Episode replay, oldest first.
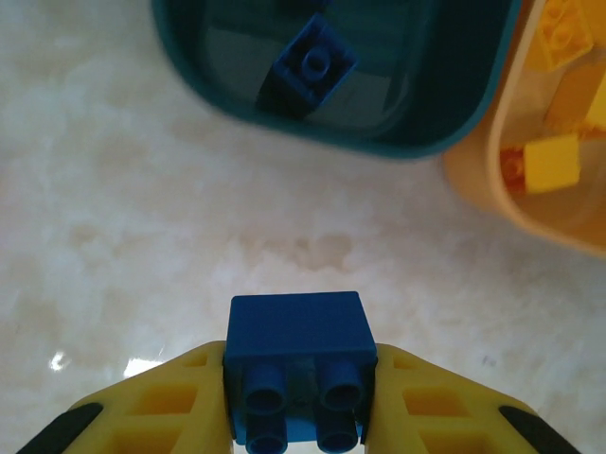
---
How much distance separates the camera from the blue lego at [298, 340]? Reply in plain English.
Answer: It's 8.0cm away.
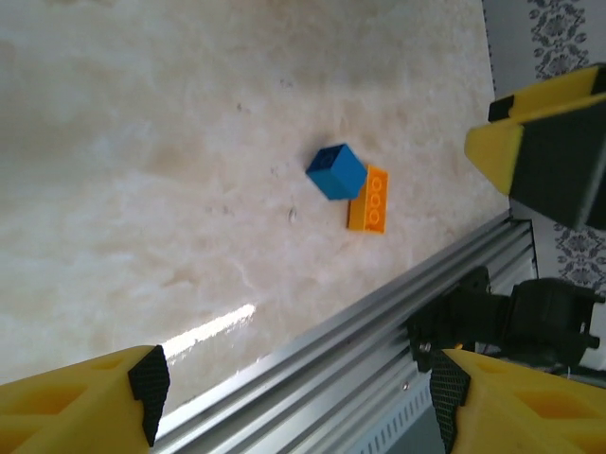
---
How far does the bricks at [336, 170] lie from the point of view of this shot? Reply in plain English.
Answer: About 31.2cm from the camera.
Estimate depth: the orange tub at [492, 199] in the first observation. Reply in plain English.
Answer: It's 19.8cm away.
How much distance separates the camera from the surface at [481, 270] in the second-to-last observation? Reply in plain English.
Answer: The camera is 27.4cm from the surface at [481, 270] in the second-to-last observation.
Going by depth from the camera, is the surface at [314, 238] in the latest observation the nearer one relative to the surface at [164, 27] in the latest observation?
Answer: No.
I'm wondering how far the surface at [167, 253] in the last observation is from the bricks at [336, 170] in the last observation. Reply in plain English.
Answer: I get 15.0cm.
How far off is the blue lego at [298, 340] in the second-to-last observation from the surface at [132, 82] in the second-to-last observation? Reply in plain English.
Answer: Roughly 19.3cm in a straight line.
